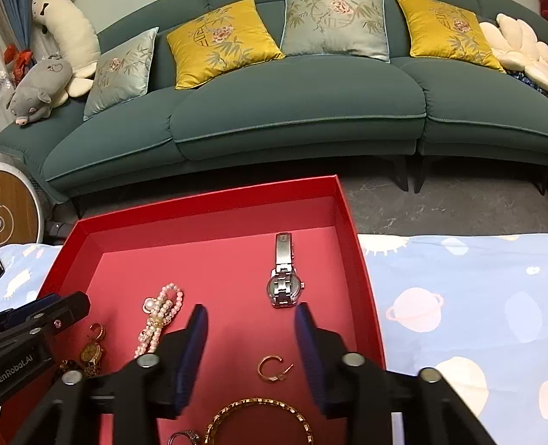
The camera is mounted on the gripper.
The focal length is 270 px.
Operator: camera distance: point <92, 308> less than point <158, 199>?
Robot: yes
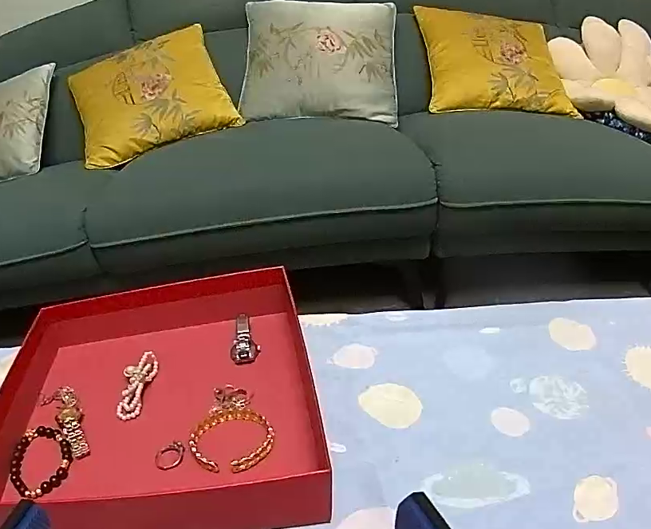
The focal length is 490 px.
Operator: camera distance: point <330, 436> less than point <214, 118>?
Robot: yes
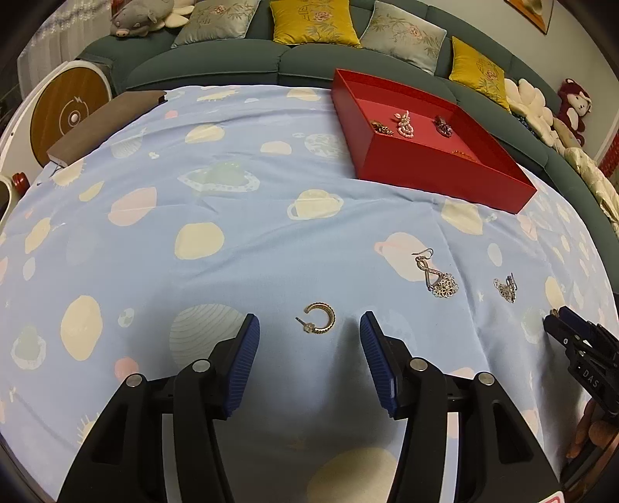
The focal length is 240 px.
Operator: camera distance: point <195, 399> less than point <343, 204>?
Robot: yes
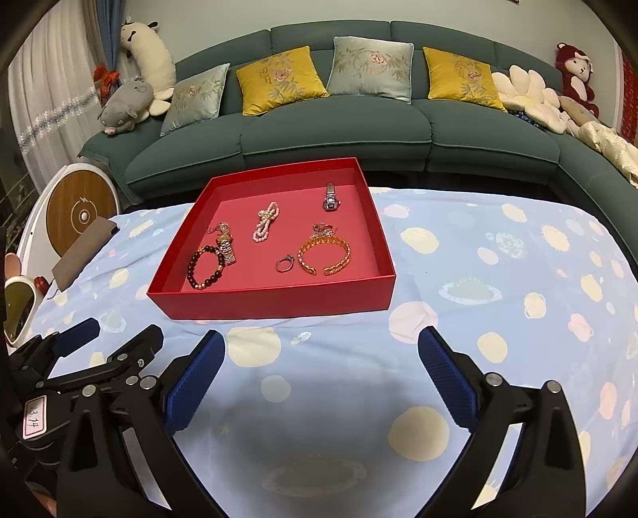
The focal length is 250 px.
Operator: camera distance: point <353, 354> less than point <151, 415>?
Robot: no
